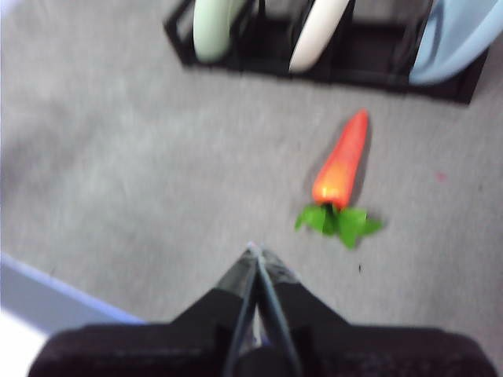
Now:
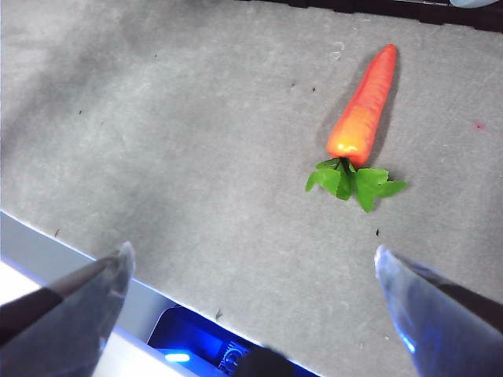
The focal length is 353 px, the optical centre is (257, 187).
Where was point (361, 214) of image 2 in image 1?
[345, 251]
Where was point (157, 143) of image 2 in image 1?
[156, 190]
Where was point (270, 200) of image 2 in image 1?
[262, 240]
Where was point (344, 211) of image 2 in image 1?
[329, 248]
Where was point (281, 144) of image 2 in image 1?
[271, 190]
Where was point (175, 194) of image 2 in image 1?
[172, 236]
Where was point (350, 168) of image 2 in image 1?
[334, 211]
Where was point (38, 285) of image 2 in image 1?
[27, 328]
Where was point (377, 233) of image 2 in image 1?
[359, 268]
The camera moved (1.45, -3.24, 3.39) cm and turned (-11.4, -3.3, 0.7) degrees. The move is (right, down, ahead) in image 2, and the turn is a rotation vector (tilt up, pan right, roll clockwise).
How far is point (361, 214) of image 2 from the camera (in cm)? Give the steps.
Match in image 1: (345, 251)
Lens distortion: small
Without the rotation = (345, 251) rotated by (11.4, 3.3, -0.7) degrees = (366, 179)
Parallax in y = 179 - 214 = -35 px
Pixels from centre = 179 - 187 = -8 px
Depth = (focal length * move down - pixels from centre * move ahead) / parallax = (353 * (-3.24) - (-8) * 3.39) / (-35) = (-1143.72 - (-27.12)) / (-35) = -1116.6 / (-35) = 31.9 cm
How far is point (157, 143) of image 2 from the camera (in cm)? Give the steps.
Match in image 1: (156, 190)
Lens distortion: small
Without the rotation = (156, 190) rotated by (11.4, 3.3, -0.7) degrees = (176, 121)
Parallax in y = 121 - 143 = -22 px
Pixels from centre = 121 - 187 = -66 px
Depth = (focal length * move down - pixels from centre * move ahead) / parallax = (353 * (-3.24) - (-66) * 3.39) / (-22) = (-1143.72 - (-223.74)) / (-22) = -919.98 / (-22) = 41.8 cm
